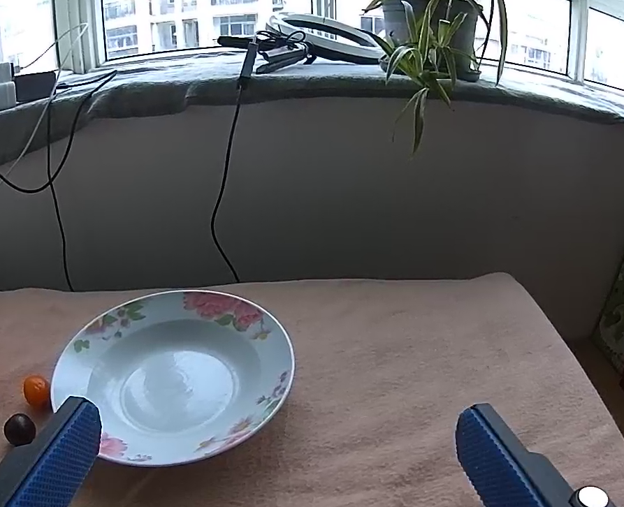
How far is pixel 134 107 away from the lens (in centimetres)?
46.6

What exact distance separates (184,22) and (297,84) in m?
0.88

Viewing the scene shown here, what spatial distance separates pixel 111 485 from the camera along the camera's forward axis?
0.727 ft

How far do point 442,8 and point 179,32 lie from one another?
0.94 m

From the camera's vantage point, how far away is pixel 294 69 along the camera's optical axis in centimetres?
56.1

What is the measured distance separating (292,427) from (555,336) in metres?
0.26

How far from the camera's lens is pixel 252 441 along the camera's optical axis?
26.4cm

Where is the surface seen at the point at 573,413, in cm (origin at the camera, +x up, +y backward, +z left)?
(-12.0, -27.6, -20.9)

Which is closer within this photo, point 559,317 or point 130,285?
point 130,285

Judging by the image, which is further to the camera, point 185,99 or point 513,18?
point 513,18

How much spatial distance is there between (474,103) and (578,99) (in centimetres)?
23.7

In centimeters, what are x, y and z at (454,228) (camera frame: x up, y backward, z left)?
(3.8, -58.6, -20.2)

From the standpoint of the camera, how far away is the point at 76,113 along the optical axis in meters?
0.45

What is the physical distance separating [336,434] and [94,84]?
1.677 ft

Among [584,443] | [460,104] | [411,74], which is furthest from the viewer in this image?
[460,104]

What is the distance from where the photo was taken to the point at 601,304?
692 mm

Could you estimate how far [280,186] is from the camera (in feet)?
1.74

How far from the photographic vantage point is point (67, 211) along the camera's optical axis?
1.671 feet

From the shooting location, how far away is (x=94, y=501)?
209 mm

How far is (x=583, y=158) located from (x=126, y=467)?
68.2cm

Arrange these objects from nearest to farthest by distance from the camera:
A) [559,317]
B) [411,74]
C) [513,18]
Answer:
[411,74]
[559,317]
[513,18]

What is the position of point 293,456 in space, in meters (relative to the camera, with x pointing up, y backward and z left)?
(-0.130, -0.255, 0.010)

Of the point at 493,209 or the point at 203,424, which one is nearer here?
the point at 203,424
